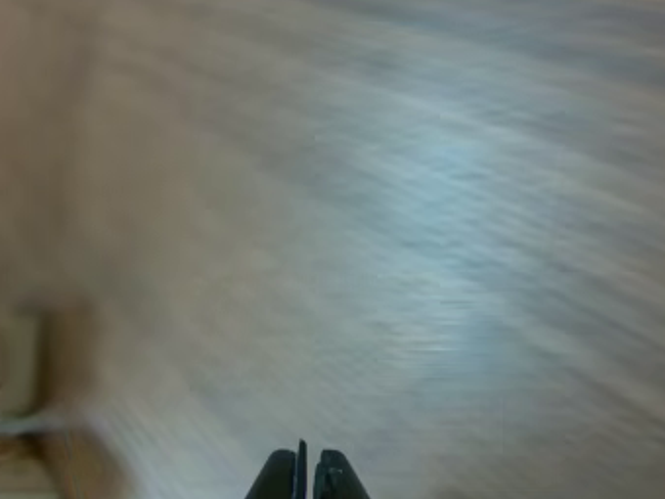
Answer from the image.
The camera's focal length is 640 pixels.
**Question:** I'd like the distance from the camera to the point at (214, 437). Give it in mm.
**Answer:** 136 millimeters

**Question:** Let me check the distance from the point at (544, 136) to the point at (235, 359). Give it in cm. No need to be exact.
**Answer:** 8 centimeters

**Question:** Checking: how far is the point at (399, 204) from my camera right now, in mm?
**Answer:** 128 millimeters

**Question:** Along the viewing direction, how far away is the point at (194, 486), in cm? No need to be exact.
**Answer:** 14 centimeters

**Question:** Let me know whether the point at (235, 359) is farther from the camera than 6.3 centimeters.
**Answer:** yes

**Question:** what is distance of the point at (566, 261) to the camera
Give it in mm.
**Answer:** 107 millimeters

